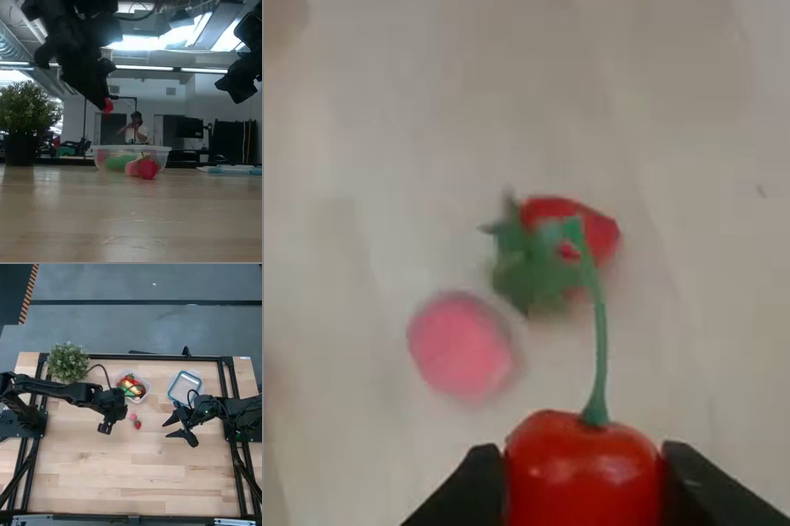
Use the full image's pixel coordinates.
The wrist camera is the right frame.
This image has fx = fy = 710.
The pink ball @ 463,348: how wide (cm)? 3cm.
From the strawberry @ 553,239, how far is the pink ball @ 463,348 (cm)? 4cm.
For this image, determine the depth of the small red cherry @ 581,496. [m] 0.09m.
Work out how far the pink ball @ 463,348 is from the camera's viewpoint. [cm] 20cm.
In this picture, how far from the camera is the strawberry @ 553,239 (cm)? 20cm.
